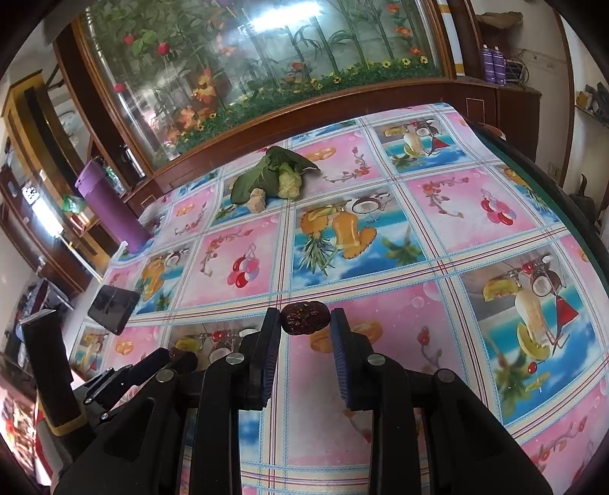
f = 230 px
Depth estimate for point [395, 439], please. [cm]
4.1
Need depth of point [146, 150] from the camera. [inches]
44.0
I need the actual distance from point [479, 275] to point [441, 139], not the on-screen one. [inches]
10.2
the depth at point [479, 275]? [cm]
15.4
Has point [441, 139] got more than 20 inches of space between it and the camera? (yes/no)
No.
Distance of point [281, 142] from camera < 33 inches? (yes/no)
Yes.
